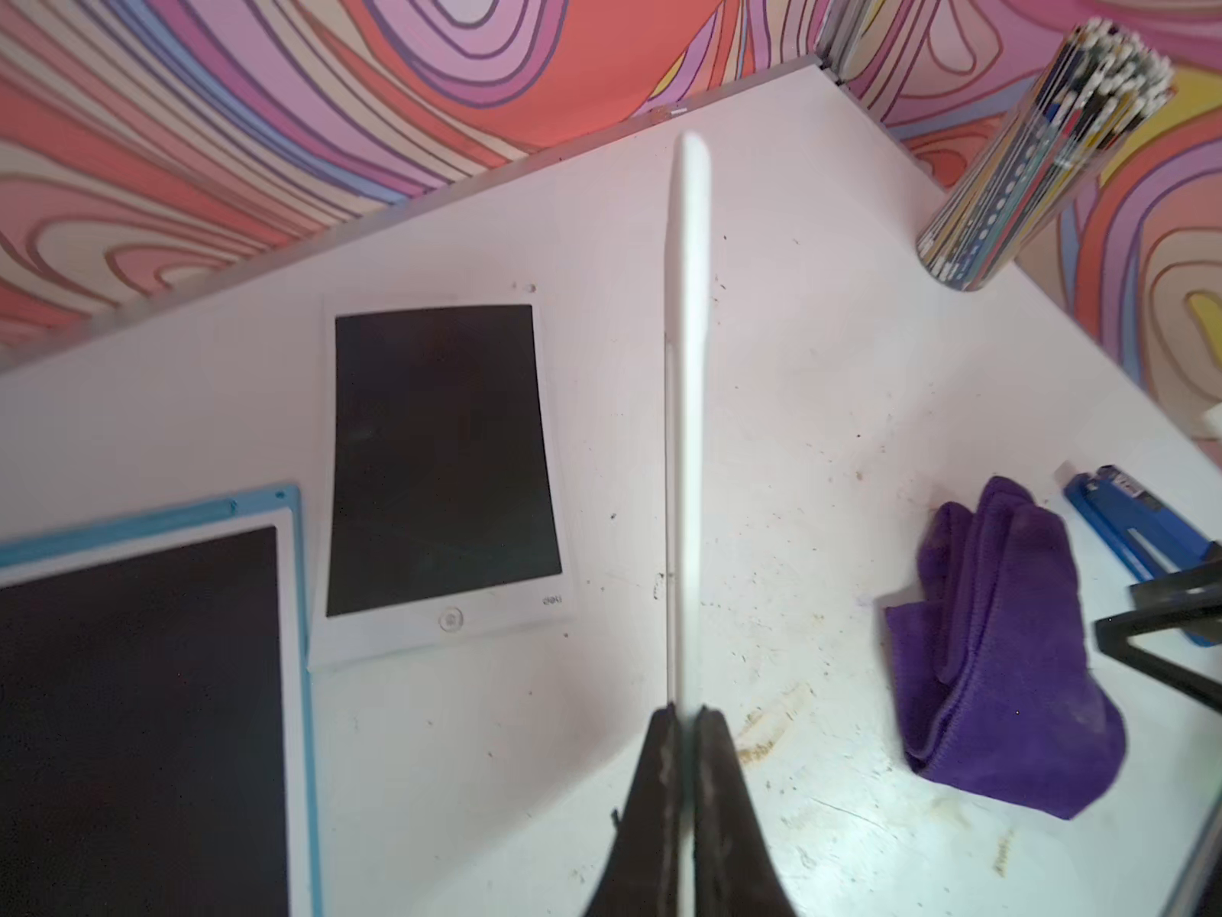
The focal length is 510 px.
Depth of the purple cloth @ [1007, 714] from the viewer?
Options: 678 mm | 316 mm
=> 316 mm
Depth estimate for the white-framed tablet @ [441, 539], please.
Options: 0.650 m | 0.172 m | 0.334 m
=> 0.334 m
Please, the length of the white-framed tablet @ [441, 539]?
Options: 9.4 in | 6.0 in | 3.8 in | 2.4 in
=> 9.4 in
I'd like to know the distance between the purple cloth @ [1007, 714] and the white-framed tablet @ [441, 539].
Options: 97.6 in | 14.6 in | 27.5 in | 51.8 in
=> 14.6 in
